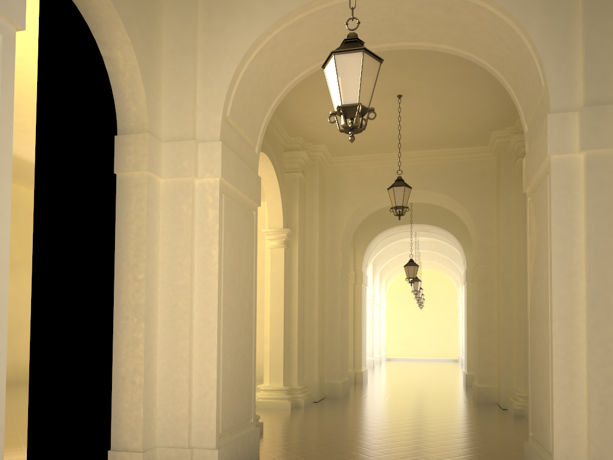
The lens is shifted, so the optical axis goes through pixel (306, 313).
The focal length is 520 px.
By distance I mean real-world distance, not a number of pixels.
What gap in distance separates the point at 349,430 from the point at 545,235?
5.26m

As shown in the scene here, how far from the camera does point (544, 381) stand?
5.64m

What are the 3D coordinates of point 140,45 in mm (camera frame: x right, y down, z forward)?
(-1832, -2969, 5802)

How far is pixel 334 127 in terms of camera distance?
12300 mm

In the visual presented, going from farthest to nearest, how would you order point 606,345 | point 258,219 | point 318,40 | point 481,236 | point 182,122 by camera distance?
point 258,219
point 481,236
point 318,40
point 182,122
point 606,345

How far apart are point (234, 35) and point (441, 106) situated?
6.28 m

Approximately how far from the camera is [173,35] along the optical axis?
20.5 ft

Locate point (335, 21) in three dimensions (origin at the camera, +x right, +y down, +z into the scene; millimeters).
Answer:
(356, -3585, 6431)

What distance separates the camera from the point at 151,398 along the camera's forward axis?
6010 mm

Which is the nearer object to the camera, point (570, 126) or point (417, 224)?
point (570, 126)

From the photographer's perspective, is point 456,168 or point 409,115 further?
point 456,168

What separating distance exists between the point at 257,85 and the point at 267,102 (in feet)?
1.57

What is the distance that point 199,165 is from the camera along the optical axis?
6.18 meters

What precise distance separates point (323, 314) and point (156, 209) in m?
8.47

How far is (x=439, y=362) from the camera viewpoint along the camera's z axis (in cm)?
3349

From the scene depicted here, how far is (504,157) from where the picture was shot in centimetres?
1258

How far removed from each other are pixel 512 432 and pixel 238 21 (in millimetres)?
7902

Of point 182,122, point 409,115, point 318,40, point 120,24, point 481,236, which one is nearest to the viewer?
point 120,24

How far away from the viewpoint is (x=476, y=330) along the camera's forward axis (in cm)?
1401

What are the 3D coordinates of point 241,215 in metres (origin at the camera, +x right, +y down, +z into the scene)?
(-0.85, -1.28, 6.87)

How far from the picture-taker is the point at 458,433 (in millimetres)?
9271

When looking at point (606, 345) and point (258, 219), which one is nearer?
point (606, 345)

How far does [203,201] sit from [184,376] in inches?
81.2
